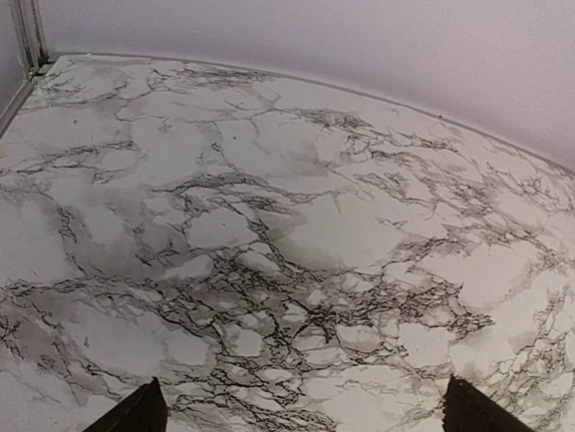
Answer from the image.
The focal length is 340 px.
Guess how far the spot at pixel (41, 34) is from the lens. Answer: 14.0in
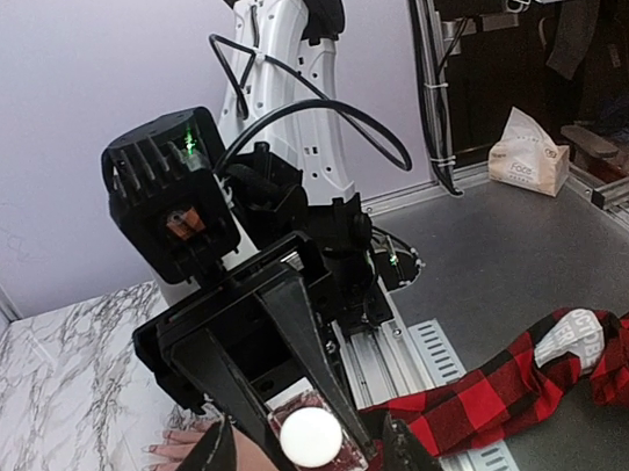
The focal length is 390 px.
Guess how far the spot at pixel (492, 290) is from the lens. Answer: 19.0in
